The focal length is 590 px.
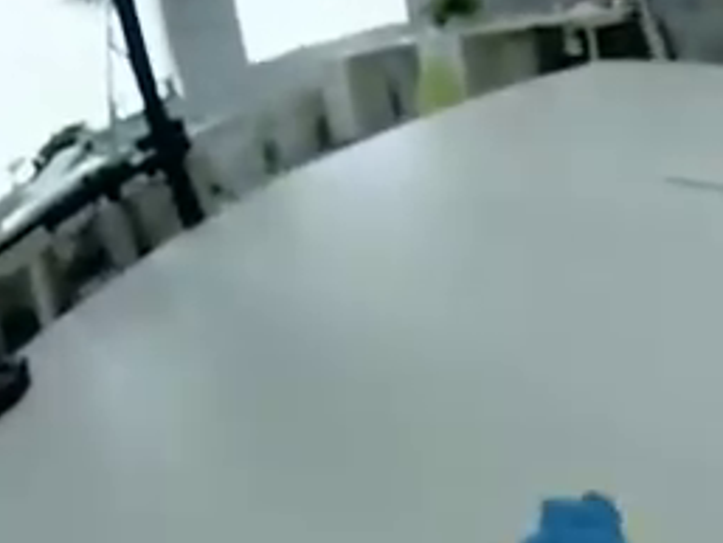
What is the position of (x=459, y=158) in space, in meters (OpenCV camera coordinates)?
(0.088, -0.109, 0.563)

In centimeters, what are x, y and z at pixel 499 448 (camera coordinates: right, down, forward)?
(4.8, 6.3, 19.9)

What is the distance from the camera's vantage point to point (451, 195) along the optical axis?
1.540 ft

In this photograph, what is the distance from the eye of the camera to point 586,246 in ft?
1.054

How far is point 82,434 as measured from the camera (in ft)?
1.076

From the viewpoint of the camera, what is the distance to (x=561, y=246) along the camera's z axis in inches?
12.98

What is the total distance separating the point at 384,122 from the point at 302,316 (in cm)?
460.5

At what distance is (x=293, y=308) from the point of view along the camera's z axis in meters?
0.366

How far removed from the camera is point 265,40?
493.5cm

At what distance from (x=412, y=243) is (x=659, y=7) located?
1.825 metres

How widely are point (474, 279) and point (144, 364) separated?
0.220 meters

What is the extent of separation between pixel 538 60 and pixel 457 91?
761 millimetres

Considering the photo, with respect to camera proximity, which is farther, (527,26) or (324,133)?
(324,133)

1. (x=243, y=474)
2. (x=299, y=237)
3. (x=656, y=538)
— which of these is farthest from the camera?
(x=299, y=237)

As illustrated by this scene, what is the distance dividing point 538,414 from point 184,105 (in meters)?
4.981

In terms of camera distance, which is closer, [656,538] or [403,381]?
[656,538]

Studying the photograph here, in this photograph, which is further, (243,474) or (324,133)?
(324,133)

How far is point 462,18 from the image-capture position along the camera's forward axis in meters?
4.213

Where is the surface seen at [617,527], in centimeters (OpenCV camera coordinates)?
(5.3, 5.3, 10.7)

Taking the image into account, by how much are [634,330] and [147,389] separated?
0.274 m

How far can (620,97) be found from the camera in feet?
2.286

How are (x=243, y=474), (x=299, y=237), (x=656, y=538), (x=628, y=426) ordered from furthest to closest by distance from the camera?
(x=299, y=237) > (x=243, y=474) > (x=628, y=426) > (x=656, y=538)

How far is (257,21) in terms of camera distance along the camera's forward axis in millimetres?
4862
